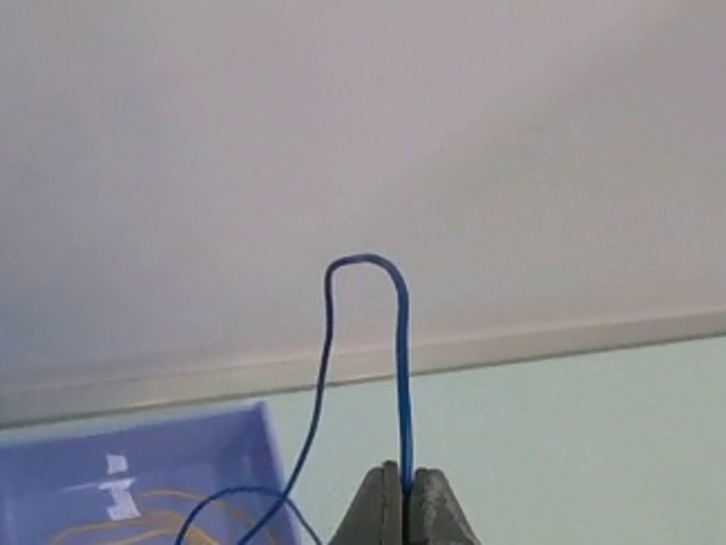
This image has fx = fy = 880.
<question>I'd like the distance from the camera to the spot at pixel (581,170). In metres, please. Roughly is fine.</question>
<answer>0.58m</answer>
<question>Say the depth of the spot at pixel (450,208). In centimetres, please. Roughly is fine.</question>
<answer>57cm</answer>
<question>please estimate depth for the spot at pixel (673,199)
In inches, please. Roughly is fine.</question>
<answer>25in</answer>
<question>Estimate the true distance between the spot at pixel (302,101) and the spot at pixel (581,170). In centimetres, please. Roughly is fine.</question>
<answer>20cm</answer>
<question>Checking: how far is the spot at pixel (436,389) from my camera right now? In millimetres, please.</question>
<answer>671mm</answer>
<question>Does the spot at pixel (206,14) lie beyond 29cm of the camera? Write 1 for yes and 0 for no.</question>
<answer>1</answer>
